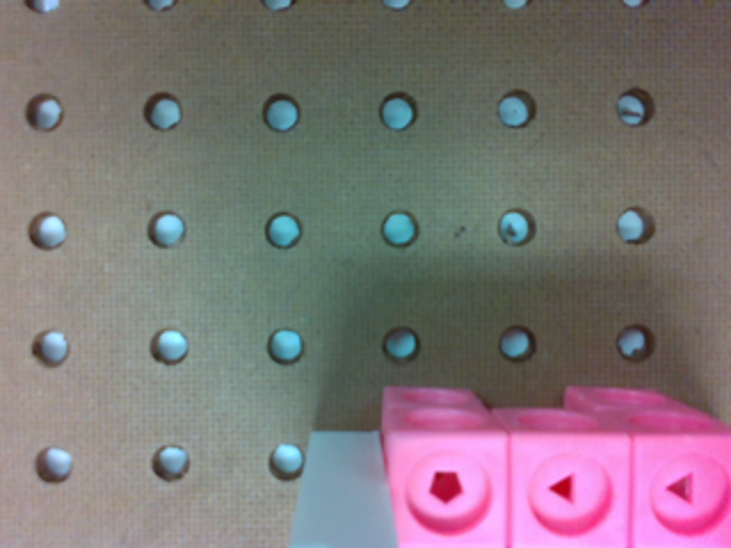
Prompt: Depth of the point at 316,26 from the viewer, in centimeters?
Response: It's 15.1 centimeters away.

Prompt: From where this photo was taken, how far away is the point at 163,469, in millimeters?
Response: The point at 163,469 sits about 154 millimeters away.

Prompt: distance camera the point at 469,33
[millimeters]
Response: 151 millimeters, roughly.

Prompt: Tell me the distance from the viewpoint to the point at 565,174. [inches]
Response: I'd estimate 6.0 inches.

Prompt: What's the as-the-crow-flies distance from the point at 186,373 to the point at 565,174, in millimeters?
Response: About 93 millimeters.

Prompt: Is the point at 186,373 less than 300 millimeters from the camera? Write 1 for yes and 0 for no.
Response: 1

